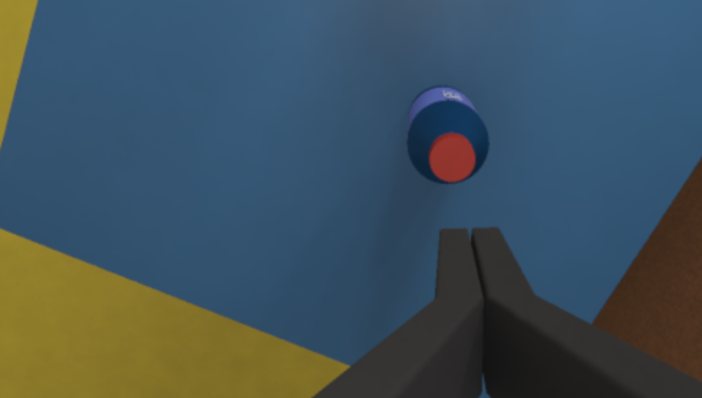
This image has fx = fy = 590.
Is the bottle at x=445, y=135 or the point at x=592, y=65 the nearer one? the bottle at x=445, y=135
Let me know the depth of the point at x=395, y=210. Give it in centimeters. The point at x=395, y=210 sits about 55.5 cm away.
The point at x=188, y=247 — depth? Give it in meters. About 0.587 m.
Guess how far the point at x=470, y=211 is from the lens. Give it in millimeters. Roughly 548 mm.
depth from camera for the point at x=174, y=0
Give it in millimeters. About 520 mm.
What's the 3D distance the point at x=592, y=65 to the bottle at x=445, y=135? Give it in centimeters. Around 20.0 cm.
